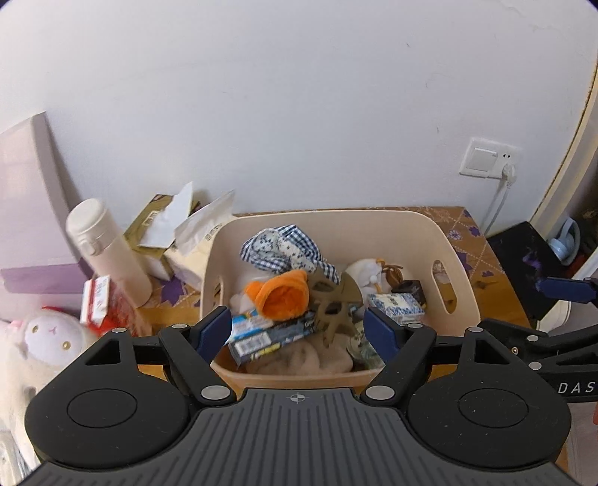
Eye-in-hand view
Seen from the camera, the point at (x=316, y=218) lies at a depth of 32.9 cm.
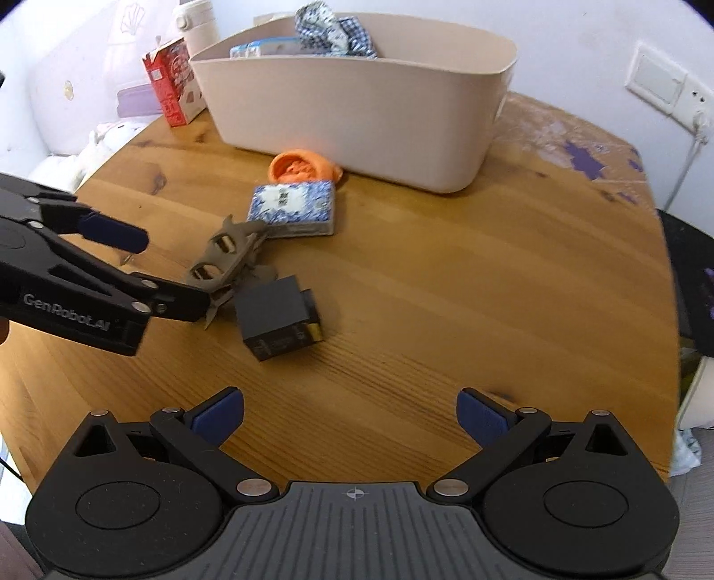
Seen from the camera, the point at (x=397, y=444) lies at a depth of 16.1 cm.
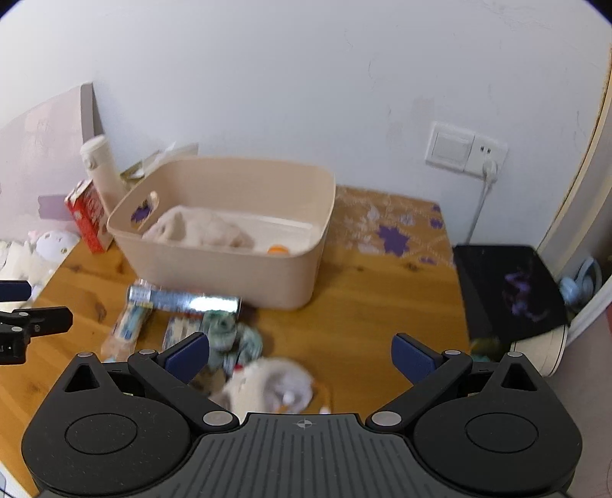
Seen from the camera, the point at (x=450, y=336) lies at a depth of 31.6 cm.
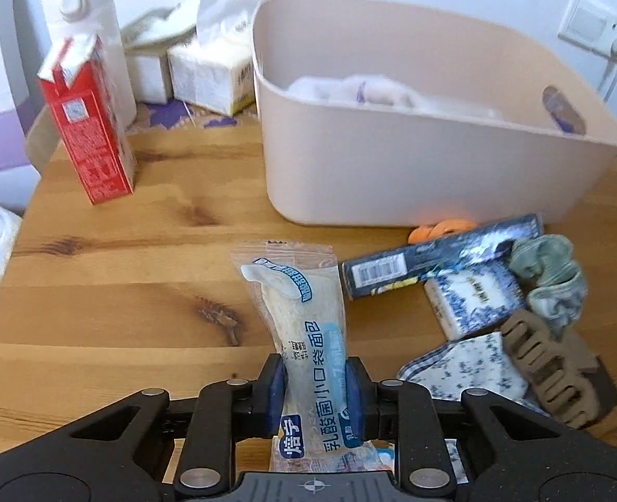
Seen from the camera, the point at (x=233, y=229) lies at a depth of 28.1 cm.
